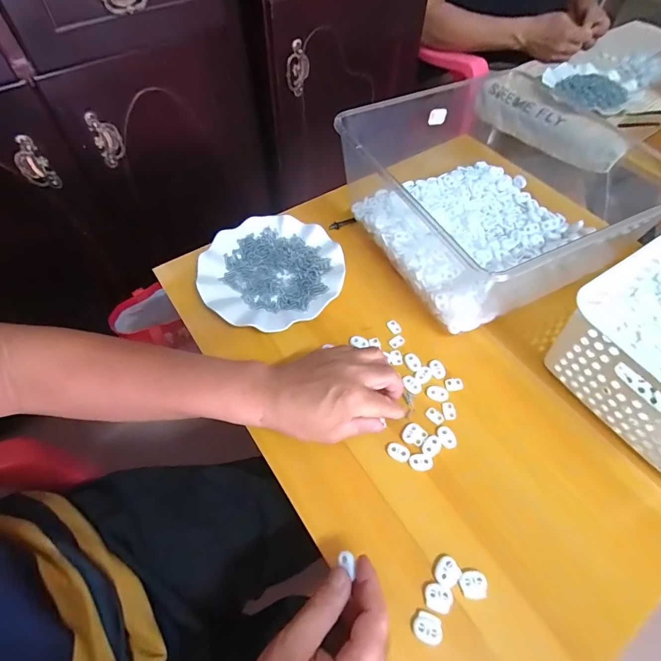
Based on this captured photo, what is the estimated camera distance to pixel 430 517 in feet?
1.244

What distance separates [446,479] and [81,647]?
335 millimetres

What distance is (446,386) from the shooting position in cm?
43.6

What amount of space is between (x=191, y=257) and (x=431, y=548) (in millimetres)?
453

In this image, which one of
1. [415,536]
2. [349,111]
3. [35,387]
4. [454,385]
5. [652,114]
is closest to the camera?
[35,387]

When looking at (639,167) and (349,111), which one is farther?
(639,167)

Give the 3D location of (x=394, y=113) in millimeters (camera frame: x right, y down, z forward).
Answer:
(85, -286, 517)

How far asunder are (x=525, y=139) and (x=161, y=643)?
0.980m

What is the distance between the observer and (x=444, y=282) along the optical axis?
486 millimetres

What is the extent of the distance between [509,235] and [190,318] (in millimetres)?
461

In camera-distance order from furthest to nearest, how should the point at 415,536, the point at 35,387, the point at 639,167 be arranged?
the point at 639,167 → the point at 415,536 → the point at 35,387

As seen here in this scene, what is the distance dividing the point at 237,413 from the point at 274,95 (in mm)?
676

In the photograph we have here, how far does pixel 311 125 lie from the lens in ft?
2.897

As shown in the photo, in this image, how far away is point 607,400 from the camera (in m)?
0.386

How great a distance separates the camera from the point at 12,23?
0.495 meters

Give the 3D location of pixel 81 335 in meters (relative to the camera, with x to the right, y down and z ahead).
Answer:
(-0.221, 0.004, 0.347)

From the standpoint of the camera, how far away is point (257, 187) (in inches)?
37.45

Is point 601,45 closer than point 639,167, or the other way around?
point 639,167

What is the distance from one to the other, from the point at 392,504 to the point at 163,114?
0.718 meters

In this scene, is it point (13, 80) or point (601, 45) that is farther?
point (601, 45)

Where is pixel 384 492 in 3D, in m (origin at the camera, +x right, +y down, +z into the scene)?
(0.054, 0.162, 0.392)

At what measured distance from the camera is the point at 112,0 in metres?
0.516

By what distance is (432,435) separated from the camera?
0.404m
